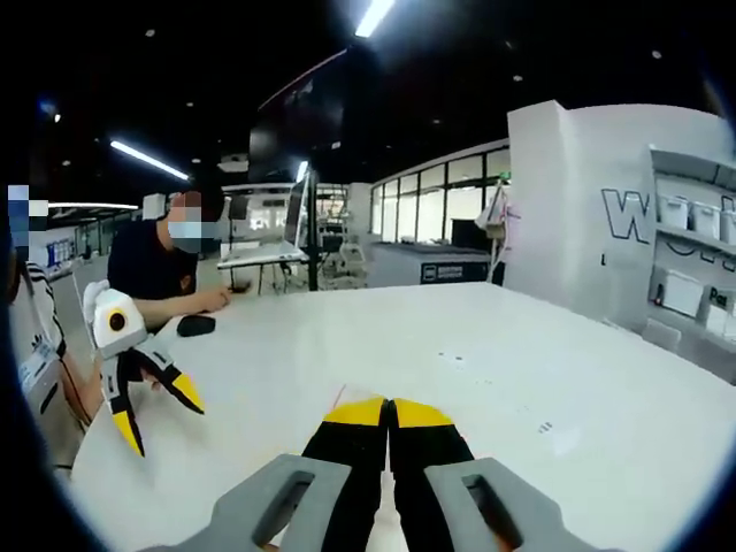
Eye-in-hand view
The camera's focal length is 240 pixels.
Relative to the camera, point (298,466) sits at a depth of 2.1 inches.
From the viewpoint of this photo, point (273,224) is 175.6 inches away.
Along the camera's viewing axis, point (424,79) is 81.6 inches out.
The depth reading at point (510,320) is 23.9 inches.
